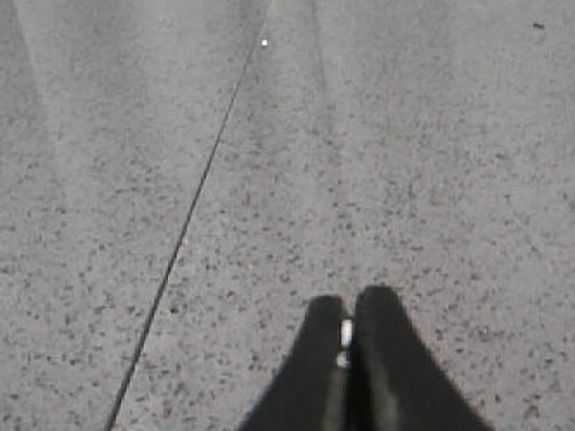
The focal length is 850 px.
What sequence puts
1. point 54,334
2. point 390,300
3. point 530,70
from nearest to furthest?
point 390,300, point 54,334, point 530,70

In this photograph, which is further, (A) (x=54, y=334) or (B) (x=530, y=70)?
(B) (x=530, y=70)

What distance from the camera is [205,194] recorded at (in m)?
0.339

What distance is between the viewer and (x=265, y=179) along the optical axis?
34.5cm

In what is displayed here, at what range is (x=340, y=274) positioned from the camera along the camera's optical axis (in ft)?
0.933

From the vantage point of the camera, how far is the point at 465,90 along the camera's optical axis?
0.410m

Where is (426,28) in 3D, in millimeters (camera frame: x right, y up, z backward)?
(83, 112, -498)

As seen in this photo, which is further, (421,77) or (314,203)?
(421,77)

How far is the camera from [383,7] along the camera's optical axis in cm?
53.8

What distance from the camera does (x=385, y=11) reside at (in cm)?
53.0

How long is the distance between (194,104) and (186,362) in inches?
7.55

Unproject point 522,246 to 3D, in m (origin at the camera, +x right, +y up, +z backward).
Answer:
(0.080, -0.011, -0.289)

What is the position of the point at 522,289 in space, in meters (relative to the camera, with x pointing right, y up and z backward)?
(0.074, -0.023, -0.269)

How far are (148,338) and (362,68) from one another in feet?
0.759

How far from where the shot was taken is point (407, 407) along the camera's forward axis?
84 millimetres

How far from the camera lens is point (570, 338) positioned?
0.247 m

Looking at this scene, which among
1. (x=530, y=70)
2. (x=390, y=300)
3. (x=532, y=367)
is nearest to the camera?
(x=390, y=300)

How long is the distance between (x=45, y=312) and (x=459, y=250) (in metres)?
0.136

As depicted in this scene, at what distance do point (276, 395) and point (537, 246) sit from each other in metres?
0.218

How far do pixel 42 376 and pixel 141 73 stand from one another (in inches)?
9.48

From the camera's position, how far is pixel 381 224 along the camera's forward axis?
310mm

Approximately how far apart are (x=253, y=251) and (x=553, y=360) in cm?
10.9
